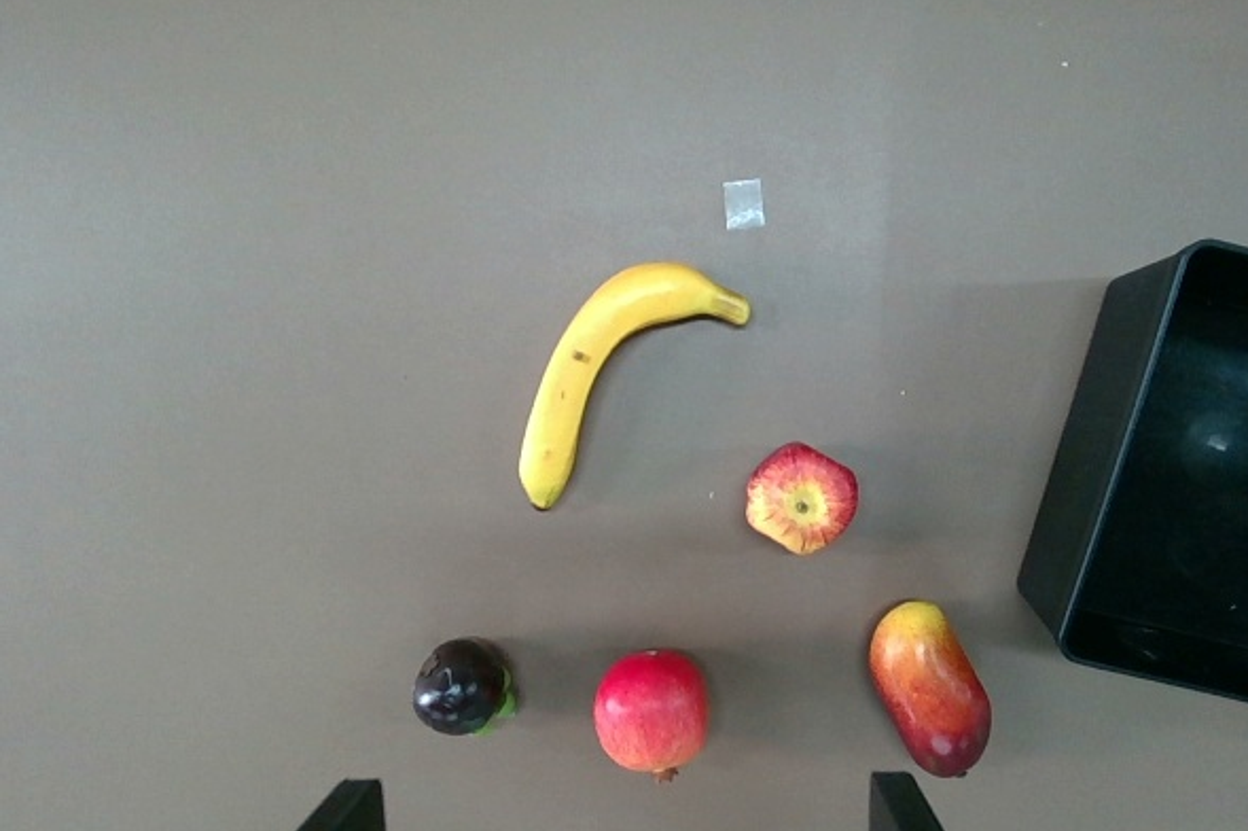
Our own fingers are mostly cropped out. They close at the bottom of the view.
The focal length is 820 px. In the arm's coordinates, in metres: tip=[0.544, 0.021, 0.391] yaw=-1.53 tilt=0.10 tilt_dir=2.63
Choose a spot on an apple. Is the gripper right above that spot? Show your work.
Apple: at (804, 499)
Where the gripper would land: (699, 476)
Gap right in the picture: about 0.065 m
Gap up in the picture: about -0.005 m
Picture right, in the arm's axes = (cos(yaw), sin(yaw)) = (cos(-1.53), sin(-1.53)) = (0.041, -0.999)
Picture up, in the arm's axes = (-sin(yaw), cos(yaw)) = (0.999, 0.041)
Move = gap right * picture right + gap up * picture up = 0.065 * (0.041, -0.999) + (-0.005) * (0.999, 0.041) = (-0.002, -0.065) m
Target = tip + move = (0.544, 0.021) + (-0.002, -0.065) = (0.542, -0.044) m
Length of the move = sqrt((-0.002)^2 + (-0.065)^2) = 0.065 m
Lined up (within 0.02 m)? 0.065 >= 0.02, so no
